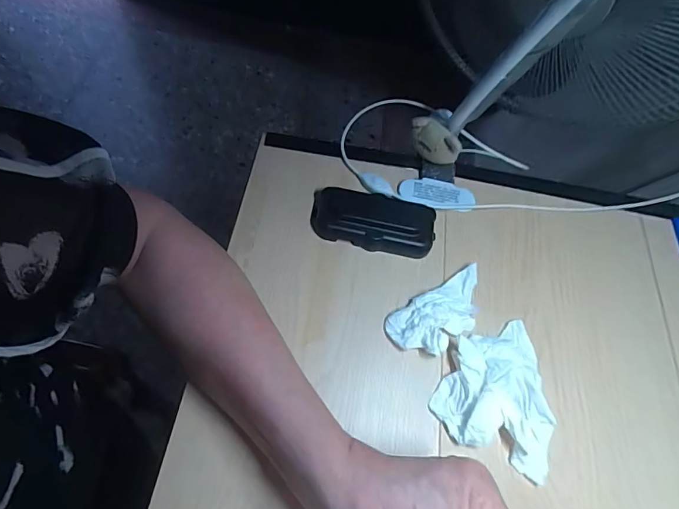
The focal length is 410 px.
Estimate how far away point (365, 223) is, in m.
0.370
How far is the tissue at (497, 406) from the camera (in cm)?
32.0
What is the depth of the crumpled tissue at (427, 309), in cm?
34.5
